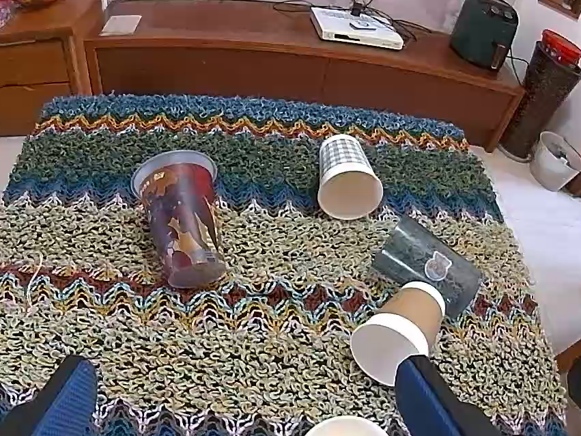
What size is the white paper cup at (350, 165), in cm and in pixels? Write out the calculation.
Actual size ≈ 10.4 cm
Edges: (350, 135), (350, 219)
Apparent size = 219 - 135 = 84 px
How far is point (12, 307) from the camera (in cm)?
39.6
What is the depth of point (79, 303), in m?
0.407
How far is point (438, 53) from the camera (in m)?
1.557
